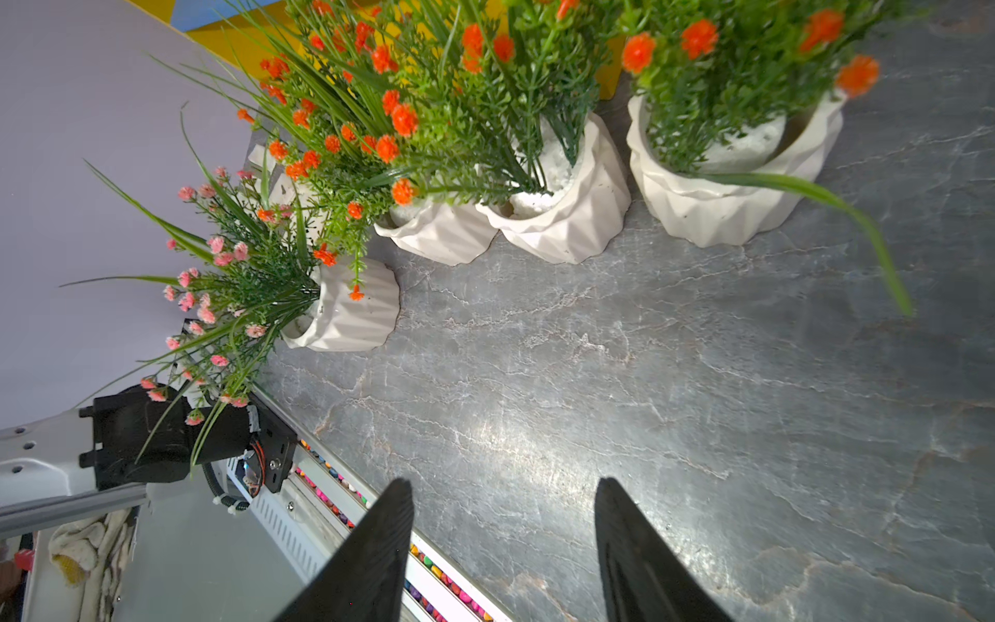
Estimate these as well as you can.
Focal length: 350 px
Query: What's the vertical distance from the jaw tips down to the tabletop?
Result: 16.3 cm
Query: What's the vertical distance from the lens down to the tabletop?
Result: 25.1 cm
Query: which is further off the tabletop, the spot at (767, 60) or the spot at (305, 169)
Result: the spot at (305, 169)
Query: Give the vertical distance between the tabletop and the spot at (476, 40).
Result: 16.5 cm
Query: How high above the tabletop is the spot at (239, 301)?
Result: 13.4 cm
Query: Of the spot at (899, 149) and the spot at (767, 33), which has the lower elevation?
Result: the spot at (899, 149)
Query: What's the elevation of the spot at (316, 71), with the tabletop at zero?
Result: 15.6 cm
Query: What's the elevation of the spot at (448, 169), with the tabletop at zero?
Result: 15.0 cm
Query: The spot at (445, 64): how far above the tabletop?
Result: 15.5 cm
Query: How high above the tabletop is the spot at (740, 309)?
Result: 0.0 cm
